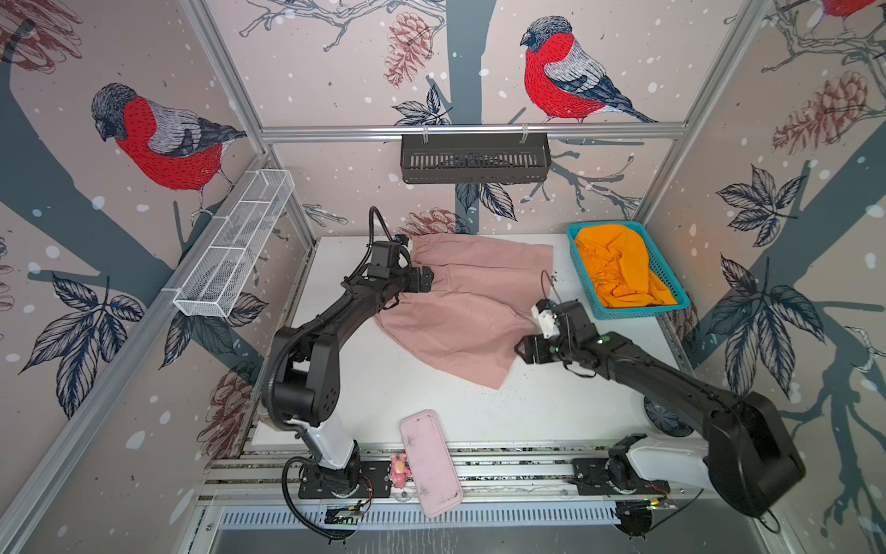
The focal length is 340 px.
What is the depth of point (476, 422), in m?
0.823
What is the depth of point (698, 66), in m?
0.838
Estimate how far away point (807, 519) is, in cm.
65.2
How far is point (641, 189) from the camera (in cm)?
111.7
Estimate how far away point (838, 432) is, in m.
0.582
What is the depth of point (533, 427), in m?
0.827
